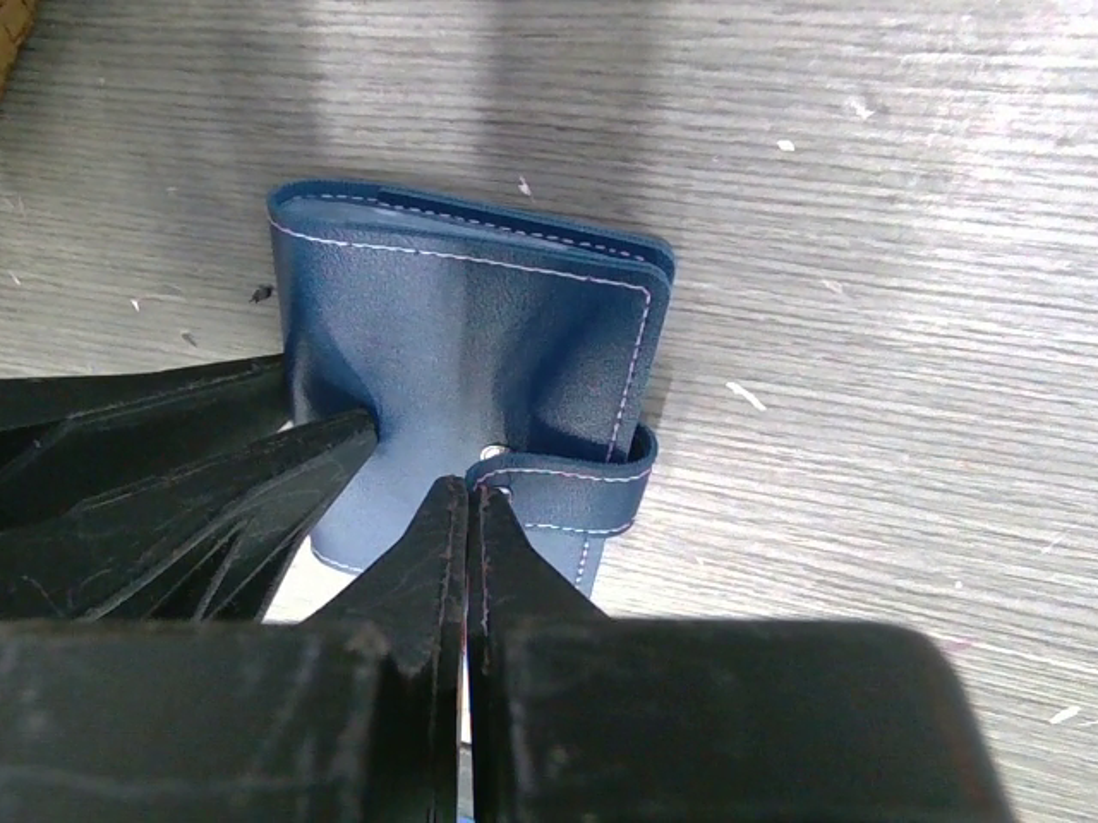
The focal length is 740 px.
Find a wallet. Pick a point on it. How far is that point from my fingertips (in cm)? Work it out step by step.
Where the fingertips would meet: pixel (469, 498), depth ≈ 14.9 cm
Wallet: pixel (472, 309), depth ≈ 14.2 cm
Ahead = object depth − fingertip depth = 14.2 − 14.9 = -0.7 cm
Right of the fingertips ≈ 0.1 cm
Down from the fingertips ≈ -3.7 cm
Distance = √(ahead² + right² + down²) = √((-0.7)² + 0.1² + (-3.7)²) = 3.8 cm
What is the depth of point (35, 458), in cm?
12.3
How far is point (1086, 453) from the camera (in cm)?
14.0
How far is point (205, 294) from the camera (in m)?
0.174
